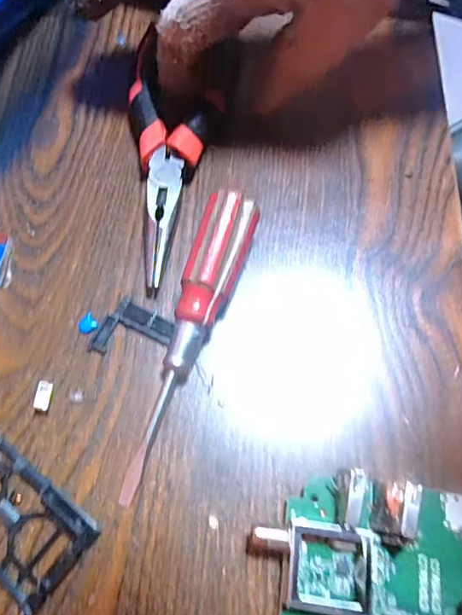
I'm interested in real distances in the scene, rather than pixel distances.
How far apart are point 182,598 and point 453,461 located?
12.0cm

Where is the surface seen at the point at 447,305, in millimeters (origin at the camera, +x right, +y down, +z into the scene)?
(97, 0, 233)

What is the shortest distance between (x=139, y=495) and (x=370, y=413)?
102 millimetres

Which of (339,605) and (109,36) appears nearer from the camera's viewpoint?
(339,605)

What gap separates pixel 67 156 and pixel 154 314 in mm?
106

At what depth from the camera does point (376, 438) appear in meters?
0.21

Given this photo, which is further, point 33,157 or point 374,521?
point 33,157

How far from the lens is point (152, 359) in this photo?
0.22m

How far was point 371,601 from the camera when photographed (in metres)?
0.17

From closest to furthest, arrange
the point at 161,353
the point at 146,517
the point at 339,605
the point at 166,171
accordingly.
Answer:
the point at 339,605
the point at 146,517
the point at 161,353
the point at 166,171

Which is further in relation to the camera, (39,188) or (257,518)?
(39,188)

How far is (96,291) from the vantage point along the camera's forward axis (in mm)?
228

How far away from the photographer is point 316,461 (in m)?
0.20

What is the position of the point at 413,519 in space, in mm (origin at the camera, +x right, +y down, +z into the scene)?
(66, 78, 180)

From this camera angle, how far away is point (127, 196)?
25.2 centimetres

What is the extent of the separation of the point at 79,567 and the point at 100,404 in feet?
0.21

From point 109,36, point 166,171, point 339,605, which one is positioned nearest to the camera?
point 339,605

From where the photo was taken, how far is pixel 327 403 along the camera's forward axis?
212 millimetres

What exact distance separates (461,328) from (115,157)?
19.0 centimetres

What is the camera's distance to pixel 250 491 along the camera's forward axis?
7.65 inches

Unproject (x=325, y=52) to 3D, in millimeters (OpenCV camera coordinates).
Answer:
(42, -115, 236)

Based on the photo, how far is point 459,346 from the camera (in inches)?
8.88

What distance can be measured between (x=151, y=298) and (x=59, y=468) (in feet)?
0.28
